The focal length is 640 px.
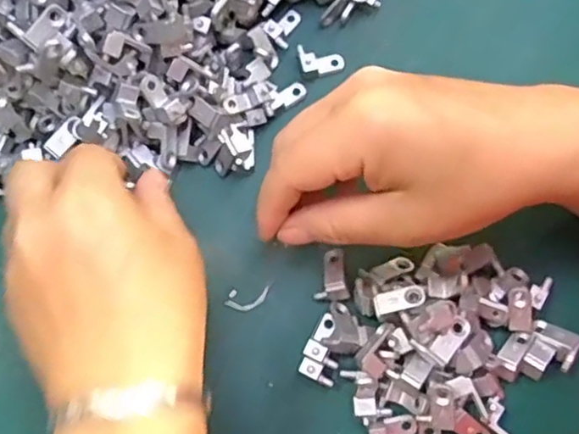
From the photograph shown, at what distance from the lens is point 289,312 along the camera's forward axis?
1.018 feet

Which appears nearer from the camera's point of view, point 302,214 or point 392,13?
point 302,214

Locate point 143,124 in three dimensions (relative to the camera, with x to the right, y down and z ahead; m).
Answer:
(-0.071, -0.045, 0.308)

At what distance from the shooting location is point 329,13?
0.347m

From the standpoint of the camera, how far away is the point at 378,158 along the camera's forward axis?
23.6 centimetres

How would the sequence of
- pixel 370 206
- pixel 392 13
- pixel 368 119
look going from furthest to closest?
pixel 392 13
pixel 370 206
pixel 368 119

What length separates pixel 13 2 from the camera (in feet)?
0.955

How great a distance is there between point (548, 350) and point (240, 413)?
144 millimetres

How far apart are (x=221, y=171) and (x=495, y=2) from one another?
0.176 metres

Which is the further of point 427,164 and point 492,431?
point 492,431

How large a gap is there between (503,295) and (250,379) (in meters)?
0.124

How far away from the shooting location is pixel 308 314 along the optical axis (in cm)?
30.9

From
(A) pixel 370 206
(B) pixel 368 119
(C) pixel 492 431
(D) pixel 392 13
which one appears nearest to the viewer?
(B) pixel 368 119

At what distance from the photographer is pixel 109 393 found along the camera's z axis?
8.12 inches

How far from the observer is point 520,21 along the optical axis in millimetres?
353

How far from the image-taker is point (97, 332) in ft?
0.697

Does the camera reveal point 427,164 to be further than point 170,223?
No

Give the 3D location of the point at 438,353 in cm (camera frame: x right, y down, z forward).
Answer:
(6.4, 5.9, 27.9)

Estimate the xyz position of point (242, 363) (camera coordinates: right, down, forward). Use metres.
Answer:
(-0.022, 0.070, 0.306)

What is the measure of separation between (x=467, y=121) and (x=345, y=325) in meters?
0.114

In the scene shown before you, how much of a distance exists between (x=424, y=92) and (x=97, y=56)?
150 mm

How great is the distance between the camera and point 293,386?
0.990 ft

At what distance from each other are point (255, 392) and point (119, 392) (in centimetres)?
10.7
